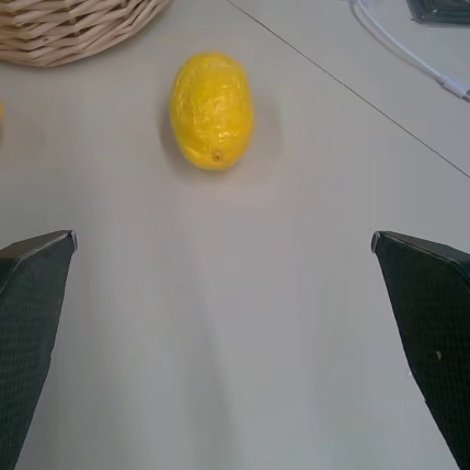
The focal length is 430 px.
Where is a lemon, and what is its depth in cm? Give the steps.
Location: (213, 119)
Opposite edges: (211, 53), (211, 169)
Size in the image = 169 - 53 = 116 px
True size ≈ 7.0 cm
Depth = focal length * true size / size in the image = 430 * 7.0 / 116 = 25.9 cm
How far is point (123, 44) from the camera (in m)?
0.317
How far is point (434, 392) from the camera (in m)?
0.078
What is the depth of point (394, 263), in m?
0.094
